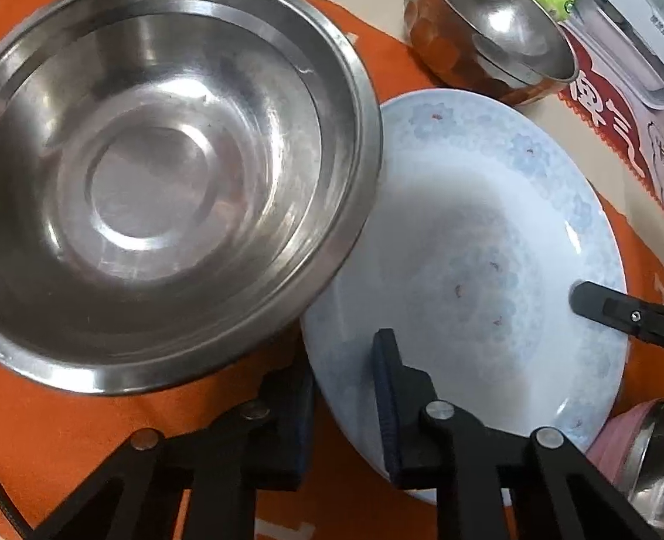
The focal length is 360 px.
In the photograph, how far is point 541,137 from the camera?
0.155 m

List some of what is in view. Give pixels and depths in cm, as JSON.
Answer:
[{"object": "orange cloth", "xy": [120, 417], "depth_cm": 10.5}]

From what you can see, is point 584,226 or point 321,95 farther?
point 584,226

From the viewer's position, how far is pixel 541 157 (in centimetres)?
15.9

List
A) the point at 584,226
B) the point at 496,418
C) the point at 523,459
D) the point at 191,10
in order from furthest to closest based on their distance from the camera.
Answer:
the point at 584,226 > the point at 496,418 > the point at 191,10 > the point at 523,459

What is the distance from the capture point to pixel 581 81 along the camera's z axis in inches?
10.07

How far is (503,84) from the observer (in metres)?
0.148

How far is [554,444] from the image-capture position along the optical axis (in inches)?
2.43

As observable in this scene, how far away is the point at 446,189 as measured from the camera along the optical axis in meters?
0.153

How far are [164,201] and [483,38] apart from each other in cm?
15.2

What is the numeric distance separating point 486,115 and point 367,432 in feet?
0.480

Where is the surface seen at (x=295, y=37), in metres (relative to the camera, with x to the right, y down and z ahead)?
(-0.013, -0.081, 0.108)

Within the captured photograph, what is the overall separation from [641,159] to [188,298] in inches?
16.53

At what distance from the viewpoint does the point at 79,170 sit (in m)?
0.115

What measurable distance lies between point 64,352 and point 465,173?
168mm

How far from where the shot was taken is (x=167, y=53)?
0.117 m

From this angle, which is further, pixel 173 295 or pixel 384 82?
pixel 384 82

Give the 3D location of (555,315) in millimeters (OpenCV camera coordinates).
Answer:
(114, 24, 159)
